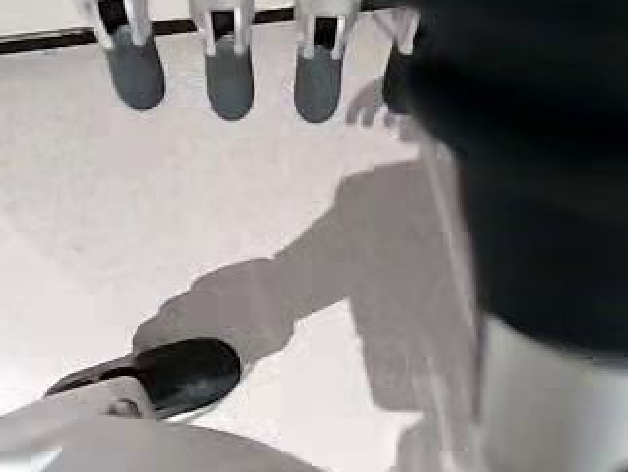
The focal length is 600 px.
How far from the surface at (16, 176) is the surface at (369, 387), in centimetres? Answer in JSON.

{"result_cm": 43.8}

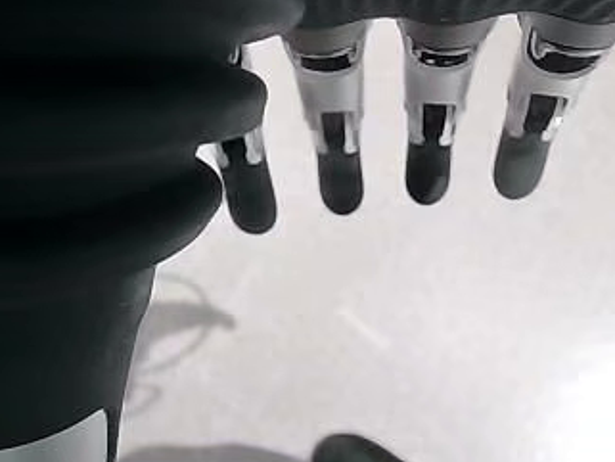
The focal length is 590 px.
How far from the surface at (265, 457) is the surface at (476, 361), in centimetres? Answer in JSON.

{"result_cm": 22.3}

